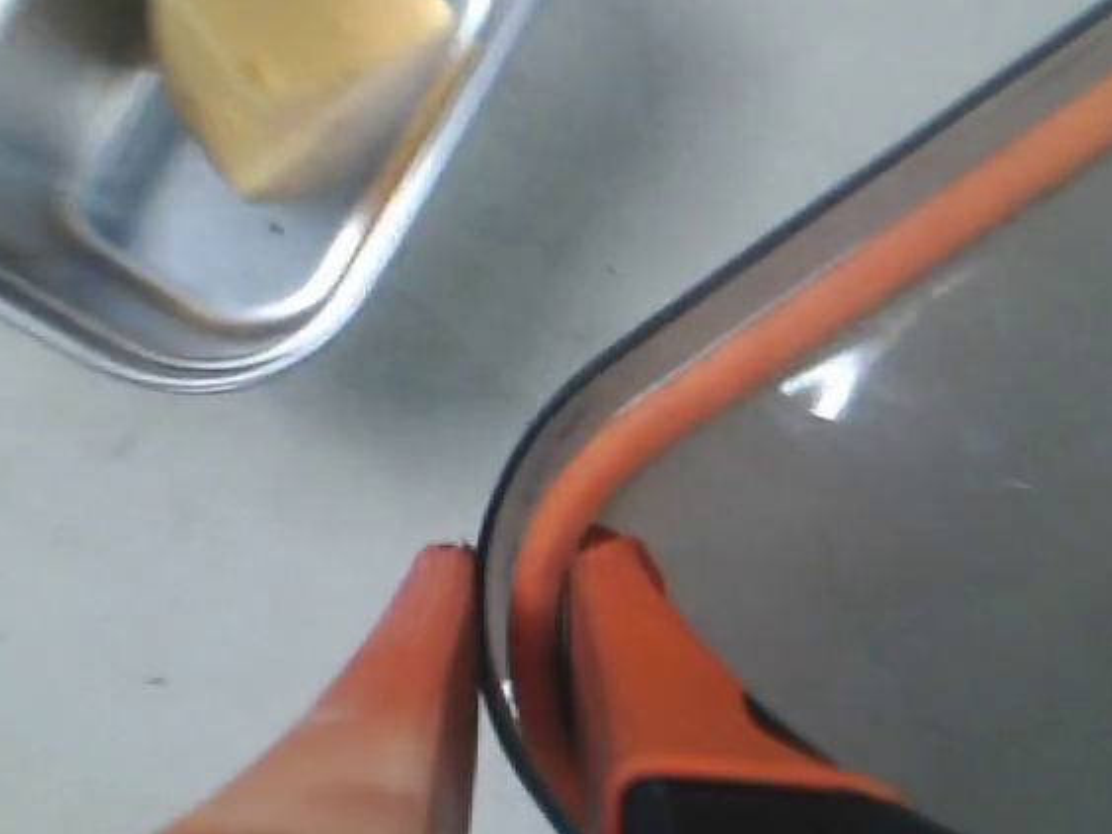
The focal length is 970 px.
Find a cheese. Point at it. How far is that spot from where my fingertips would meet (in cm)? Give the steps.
Where the fingertips would meet: at (530, 625), depth ≈ 12.0 cm
Cheese: at (299, 52), depth ≈ 20.6 cm
Forward = object depth − fingertip depth = 20.6 − 12.0 = 8.6 cm
Right of the fingertips ≈ -4.8 cm
Down from the fingertips ≈ -9.7 cm
Straight-line distance = √(forward² + right² + down²) = √(8.6² + (-4.8)² + (-9.7)²) = 13.8 cm
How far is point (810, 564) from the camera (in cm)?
13.4
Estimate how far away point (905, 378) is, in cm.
13.4
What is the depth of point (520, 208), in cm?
25.3
